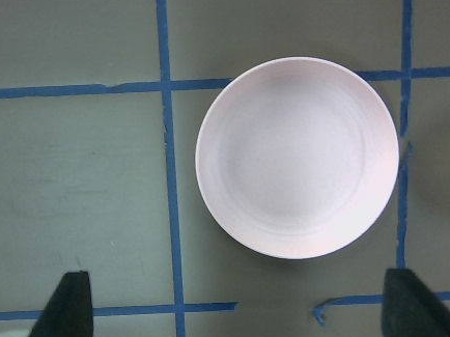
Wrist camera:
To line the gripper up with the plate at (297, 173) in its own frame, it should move 8 centimeters to the right and 4 centimeters down.
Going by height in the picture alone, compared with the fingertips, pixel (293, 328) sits lower.
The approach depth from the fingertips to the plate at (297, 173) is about 33 centimeters.
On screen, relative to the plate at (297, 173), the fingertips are lower.
